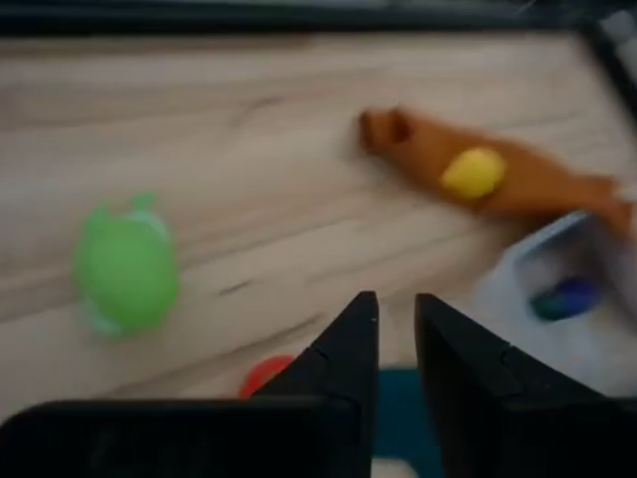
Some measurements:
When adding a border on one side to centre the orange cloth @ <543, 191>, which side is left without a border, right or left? left
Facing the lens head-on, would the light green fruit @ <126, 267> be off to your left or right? right
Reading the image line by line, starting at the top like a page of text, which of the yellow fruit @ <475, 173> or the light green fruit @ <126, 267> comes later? the light green fruit
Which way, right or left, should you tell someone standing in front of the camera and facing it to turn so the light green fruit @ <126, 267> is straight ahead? right
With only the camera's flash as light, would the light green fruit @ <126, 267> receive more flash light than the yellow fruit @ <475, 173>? yes
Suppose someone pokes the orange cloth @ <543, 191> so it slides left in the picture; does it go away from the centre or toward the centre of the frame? toward the centre
